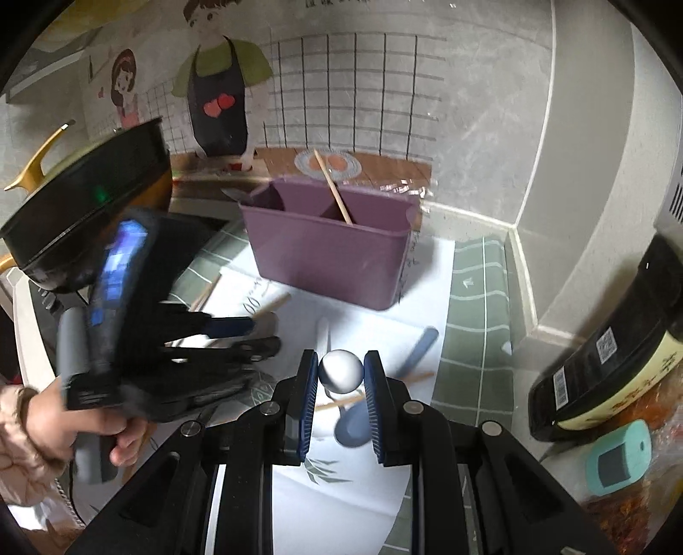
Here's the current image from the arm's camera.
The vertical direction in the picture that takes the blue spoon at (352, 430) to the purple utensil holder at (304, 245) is up.
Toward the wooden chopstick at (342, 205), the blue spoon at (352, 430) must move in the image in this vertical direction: up.
